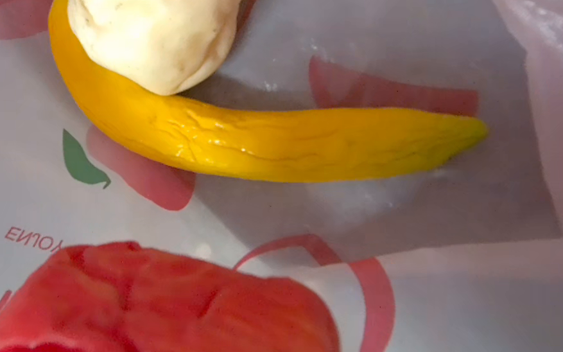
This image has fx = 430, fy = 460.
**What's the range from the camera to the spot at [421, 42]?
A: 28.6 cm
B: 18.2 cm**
B

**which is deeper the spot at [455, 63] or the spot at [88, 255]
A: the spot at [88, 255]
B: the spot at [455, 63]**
B

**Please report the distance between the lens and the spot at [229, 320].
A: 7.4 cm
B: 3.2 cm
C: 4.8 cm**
A

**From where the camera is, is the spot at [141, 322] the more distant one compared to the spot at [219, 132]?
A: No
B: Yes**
A

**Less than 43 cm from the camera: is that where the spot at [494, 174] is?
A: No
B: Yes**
B

